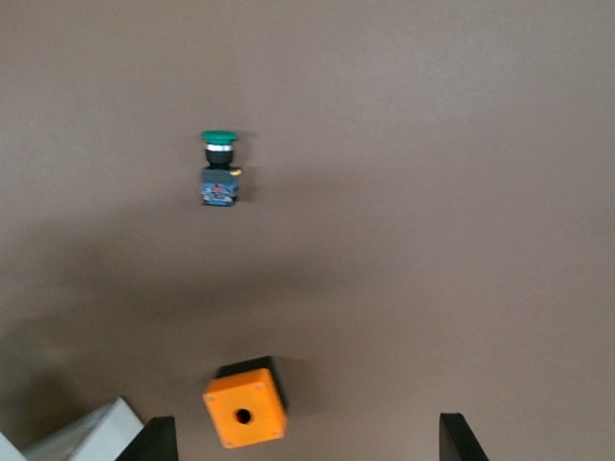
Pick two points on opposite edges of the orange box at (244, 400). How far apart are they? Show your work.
Physical span ≈ 9.8 cm
Opposite edges: (236, 364), (254, 442)
Span in pixels = √((254 - 236)² + (442 - 364)²) = 80 px
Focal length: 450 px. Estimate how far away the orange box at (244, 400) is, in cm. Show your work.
Depth = focal length × physical span / span in pixels = 450 × 9.8 / 80 = 55.1 cm
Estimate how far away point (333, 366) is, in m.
0.573
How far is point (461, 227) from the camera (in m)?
0.515
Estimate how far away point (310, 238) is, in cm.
52.5
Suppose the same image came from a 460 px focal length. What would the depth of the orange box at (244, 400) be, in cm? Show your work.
Depth = focal length × physical span / span in pixels = 460 × 9.8 / 80 = 56.4 cm
